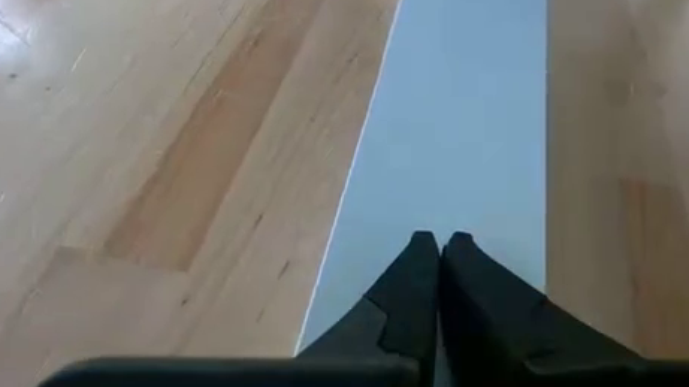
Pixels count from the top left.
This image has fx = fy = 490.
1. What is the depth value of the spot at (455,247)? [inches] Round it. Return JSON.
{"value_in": 4}
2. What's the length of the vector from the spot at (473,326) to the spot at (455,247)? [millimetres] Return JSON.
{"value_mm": 22}
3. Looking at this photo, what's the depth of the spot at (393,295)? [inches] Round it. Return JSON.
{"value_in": 3}
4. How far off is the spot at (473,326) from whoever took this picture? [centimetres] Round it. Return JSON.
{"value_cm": 8}
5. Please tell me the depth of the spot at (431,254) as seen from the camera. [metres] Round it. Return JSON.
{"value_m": 0.09}
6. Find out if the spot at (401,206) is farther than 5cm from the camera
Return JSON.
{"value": true}
